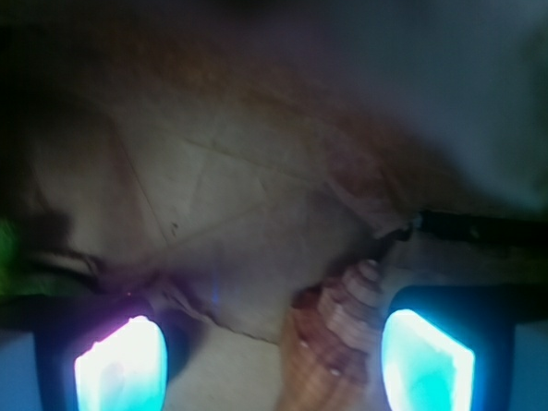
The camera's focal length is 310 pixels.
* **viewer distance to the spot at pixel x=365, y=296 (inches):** 4
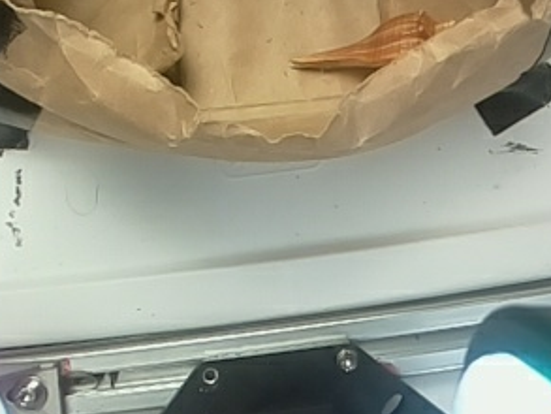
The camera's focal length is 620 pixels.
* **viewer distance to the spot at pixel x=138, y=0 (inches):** 11
